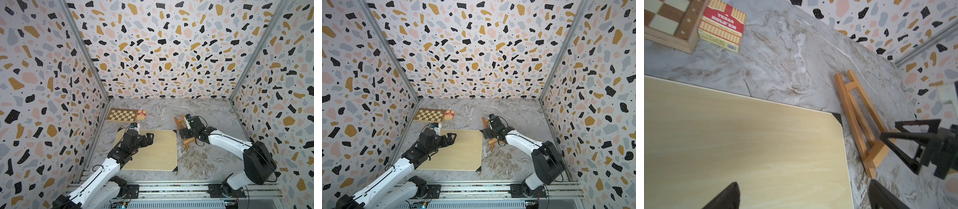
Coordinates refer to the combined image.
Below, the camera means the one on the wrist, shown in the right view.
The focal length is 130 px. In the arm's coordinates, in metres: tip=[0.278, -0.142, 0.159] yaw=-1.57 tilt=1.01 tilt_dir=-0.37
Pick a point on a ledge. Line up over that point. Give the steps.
Ledge: pixel (876, 155)
Going straight down, the gripper lands at: (759, 183)
Error right in the picture ≈ 0.267 m
Error up in the picture ≈ 0.057 m
Picture right, in the arm's axes = (cos(yaw), sin(yaw)) = (cos(-1.57), sin(-1.57)) = (0.001, -1.000)
Picture up, in the arm's axes = (-sin(yaw), cos(yaw)) = (1.000, 0.001)
Move = error right × picture right + error up × picture up = 0.267 × (0.001, -1.000) + 0.057 × (1.000, 0.001) = (0.057, -0.267) m
Goal = tip + move = (0.278, -0.142) + (0.057, -0.267) = (0.335, -0.409) m
Distance to move = √(0.057² + (-0.267)²) = 0.273 m
Already lined up (within 0.02 m)? 0.273 ≥ 0.02, so no
